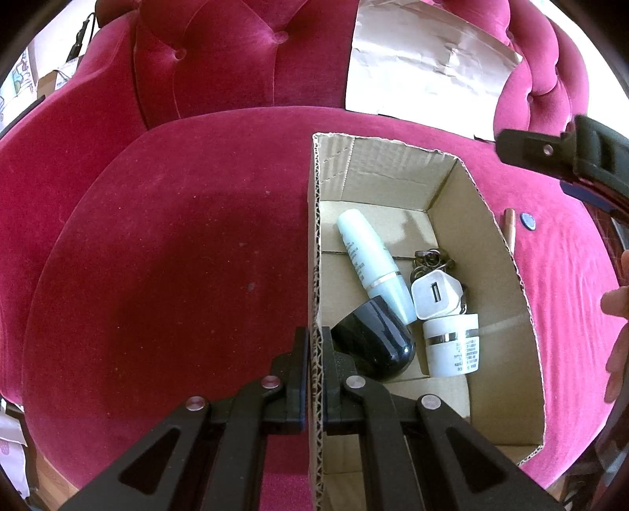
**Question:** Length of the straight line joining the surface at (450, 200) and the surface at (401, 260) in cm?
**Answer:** About 6.8 cm.

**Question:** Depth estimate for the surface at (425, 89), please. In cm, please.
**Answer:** About 29.2 cm.

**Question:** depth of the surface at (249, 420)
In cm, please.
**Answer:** About 6.0 cm.

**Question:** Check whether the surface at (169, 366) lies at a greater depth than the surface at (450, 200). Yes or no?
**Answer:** No.

